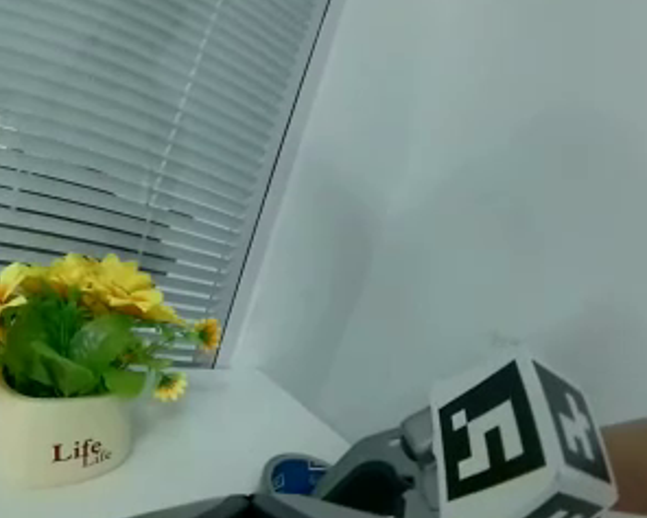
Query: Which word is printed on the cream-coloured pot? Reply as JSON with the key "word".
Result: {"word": "Life"}
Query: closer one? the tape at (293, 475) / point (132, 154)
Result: The tape at (293, 475).
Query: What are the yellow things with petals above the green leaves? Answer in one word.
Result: Flowers
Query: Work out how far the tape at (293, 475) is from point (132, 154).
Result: 0.413 m.
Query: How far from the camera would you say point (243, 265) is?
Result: 0.499 m.
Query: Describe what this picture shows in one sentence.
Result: A cream pot of yellow flowers stands on a white surface by a window with blinds, with part of a grey device and a cube bearing black-and-white markers at the lower right.
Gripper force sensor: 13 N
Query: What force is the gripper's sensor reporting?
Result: 13 N
